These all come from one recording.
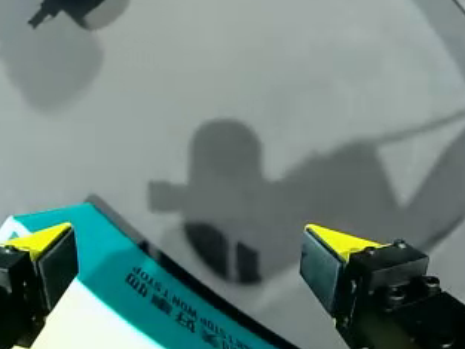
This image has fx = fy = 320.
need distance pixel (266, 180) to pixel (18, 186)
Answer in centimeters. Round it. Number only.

27

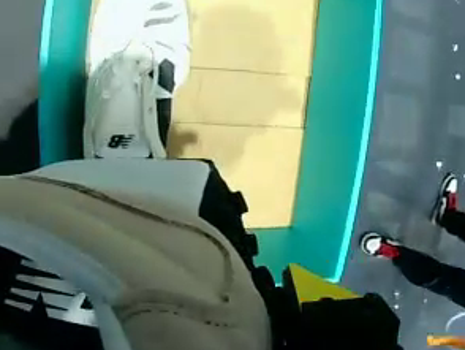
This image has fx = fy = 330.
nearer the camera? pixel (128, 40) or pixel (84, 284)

pixel (84, 284)

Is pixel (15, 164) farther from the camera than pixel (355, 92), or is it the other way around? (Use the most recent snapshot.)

pixel (15, 164)

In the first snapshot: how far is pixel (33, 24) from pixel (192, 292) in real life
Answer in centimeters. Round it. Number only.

36

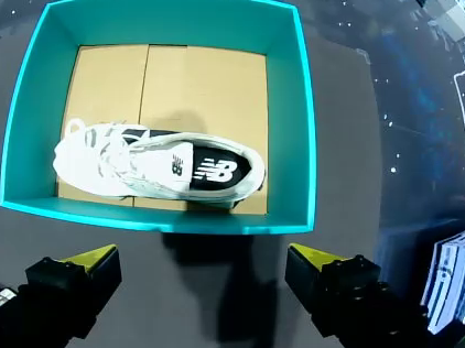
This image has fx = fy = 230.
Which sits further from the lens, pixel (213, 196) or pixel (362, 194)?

pixel (362, 194)

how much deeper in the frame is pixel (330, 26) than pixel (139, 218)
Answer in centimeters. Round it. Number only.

21

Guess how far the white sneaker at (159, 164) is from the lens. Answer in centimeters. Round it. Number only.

26

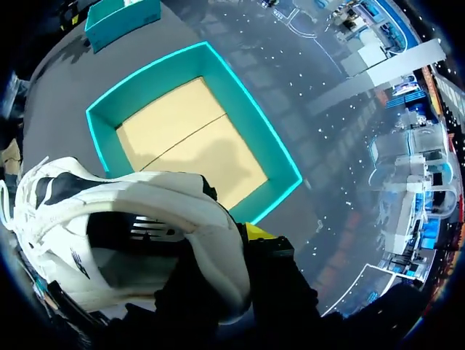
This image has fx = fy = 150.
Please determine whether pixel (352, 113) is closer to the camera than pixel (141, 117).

No

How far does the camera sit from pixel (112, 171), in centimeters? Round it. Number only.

21

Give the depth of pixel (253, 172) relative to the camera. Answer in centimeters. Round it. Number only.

41

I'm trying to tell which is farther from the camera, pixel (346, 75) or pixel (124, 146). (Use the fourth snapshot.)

pixel (346, 75)

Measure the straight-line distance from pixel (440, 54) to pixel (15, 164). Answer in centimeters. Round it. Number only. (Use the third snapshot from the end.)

66

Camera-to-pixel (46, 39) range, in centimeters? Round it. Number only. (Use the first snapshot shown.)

29

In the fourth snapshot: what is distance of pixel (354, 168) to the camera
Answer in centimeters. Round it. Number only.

55

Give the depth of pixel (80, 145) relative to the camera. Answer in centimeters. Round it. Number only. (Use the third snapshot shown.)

26

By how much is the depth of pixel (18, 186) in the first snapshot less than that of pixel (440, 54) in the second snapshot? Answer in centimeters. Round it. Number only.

16

